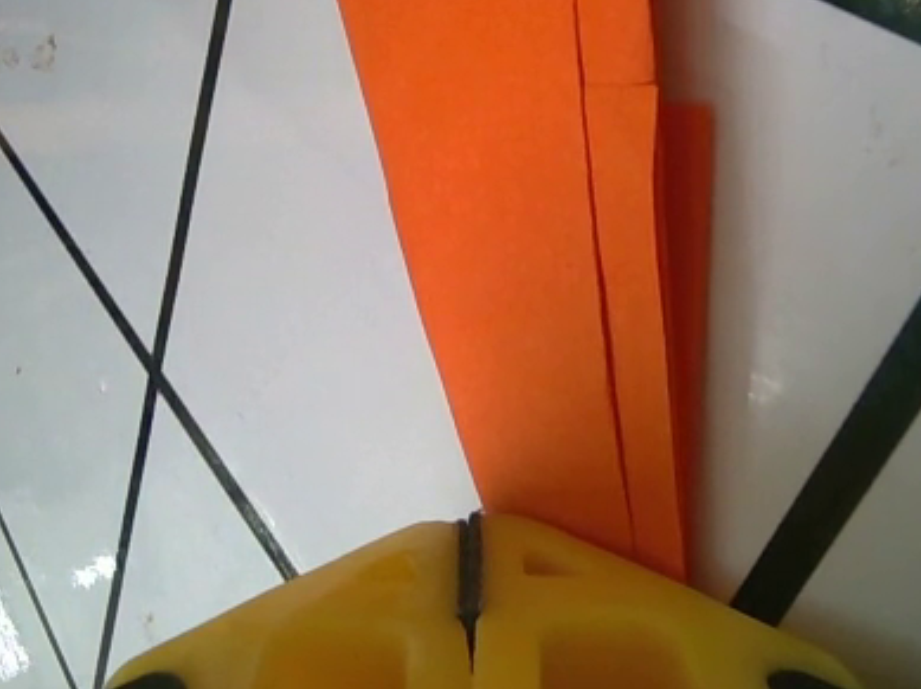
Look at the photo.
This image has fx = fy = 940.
1. how do i move the hand so it points straight at the layered paper near (479, 8), left/right and up/down
0.0cm to the right, 5.2cm up
2. Checking: how far is the layered paper near (479, 8) from my camera right now?
8.9cm
